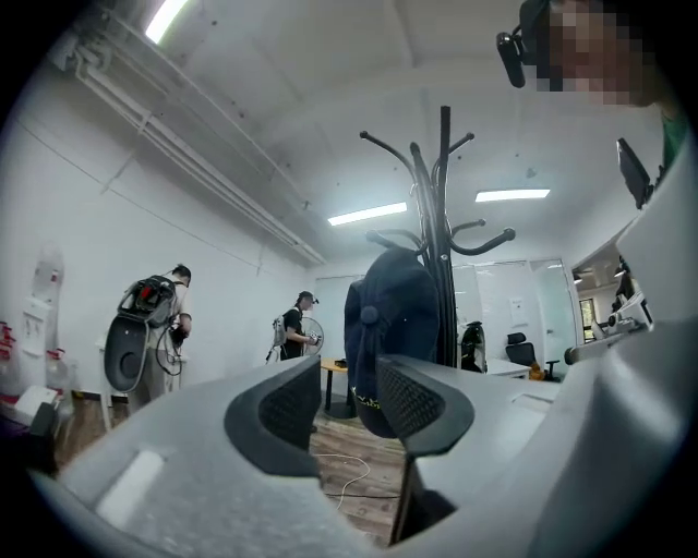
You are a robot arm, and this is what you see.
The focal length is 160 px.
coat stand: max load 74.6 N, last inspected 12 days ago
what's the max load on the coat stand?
74.6 N
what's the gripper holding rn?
a dark blue cap
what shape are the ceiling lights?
They're long, thin rectangles.
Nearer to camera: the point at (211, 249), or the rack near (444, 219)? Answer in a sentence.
Comparing the point at (211, 249) with the rack near (444, 219), the nearer to the camera is the rack near (444, 219).
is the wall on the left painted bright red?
No, the wall on the left is white.
